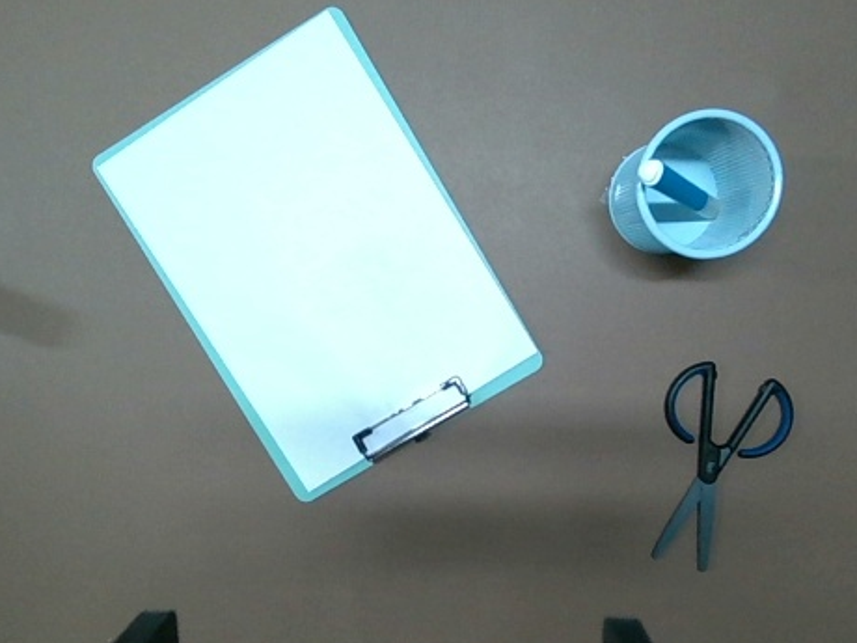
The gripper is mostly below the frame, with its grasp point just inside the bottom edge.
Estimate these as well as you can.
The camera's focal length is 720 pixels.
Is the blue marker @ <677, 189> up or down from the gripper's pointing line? up
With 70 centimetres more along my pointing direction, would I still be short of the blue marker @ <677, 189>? nope
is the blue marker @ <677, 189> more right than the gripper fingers yep
